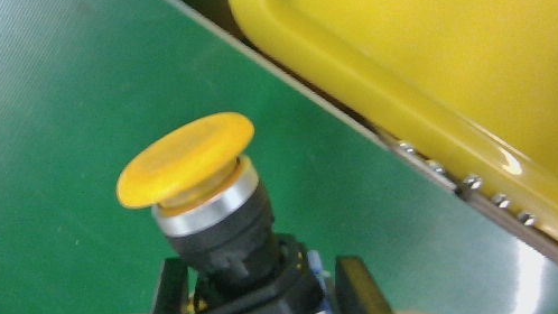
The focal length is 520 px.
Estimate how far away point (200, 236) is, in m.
0.137
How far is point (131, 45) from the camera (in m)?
0.223
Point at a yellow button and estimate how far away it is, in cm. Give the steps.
Location: (189, 160)
Edges: (121, 202), (254, 129)
Size in pixels = sqrt((254 - 121)**2 + (202 - 129)**2) = 152 px
Physical size ~ 4.2 cm
Depth = focal length * physical size / size in pixels = 520 * 4.2 / 152 = 14.4 cm
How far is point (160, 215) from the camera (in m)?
0.140
